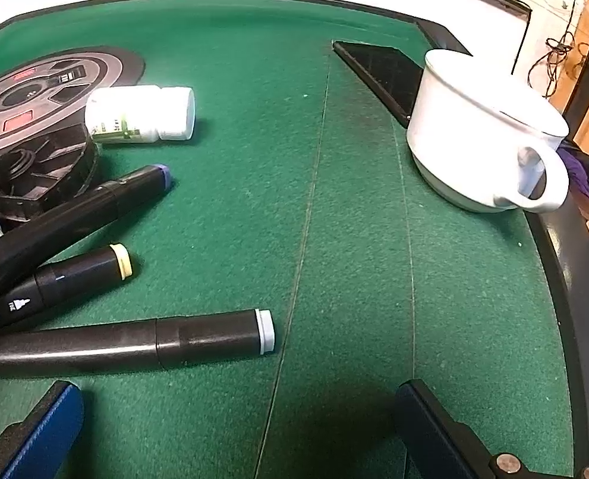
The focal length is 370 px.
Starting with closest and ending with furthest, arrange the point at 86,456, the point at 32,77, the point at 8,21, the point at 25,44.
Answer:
the point at 86,456
the point at 32,77
the point at 25,44
the point at 8,21

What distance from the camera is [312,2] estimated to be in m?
0.538

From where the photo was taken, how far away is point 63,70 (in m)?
0.291

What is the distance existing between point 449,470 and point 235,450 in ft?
0.219

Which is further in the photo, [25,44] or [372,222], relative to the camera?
[25,44]

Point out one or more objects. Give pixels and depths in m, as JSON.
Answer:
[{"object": "white cup", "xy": [483, 141], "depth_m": 0.161}, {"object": "grey cap", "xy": [126, 343], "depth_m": 0.109}, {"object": "small white bottle", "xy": [144, 114], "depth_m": 0.186}]

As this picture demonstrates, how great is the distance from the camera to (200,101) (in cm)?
25.0

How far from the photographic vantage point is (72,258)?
127 mm

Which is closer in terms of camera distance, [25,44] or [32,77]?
[32,77]

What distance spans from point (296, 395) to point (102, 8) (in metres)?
0.690

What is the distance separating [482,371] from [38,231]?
187 millimetres

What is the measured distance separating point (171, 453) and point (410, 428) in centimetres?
7.7

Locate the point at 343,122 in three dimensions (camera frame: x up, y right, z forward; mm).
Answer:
(81, 36, 247)

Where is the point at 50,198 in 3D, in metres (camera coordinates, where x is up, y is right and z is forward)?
(0.021, -0.104, 0.135)

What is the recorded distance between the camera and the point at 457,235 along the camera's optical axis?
0.185 m

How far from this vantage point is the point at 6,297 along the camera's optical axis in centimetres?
10.5

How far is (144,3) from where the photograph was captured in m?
0.503

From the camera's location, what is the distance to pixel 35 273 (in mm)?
116
